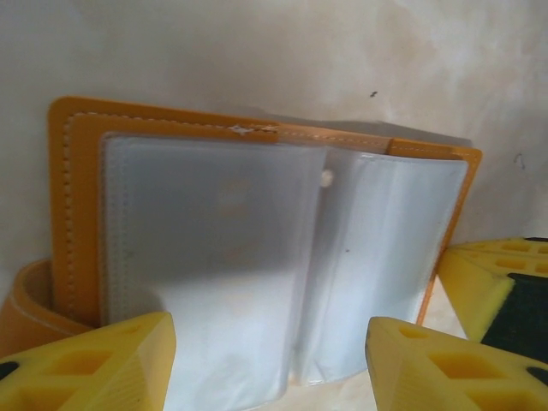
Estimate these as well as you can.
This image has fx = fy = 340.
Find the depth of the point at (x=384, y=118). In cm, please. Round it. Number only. 12
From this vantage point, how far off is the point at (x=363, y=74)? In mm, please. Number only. 111
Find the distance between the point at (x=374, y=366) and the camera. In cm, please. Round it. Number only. 9
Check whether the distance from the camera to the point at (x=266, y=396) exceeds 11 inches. no
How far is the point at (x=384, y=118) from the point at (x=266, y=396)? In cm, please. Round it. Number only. 11
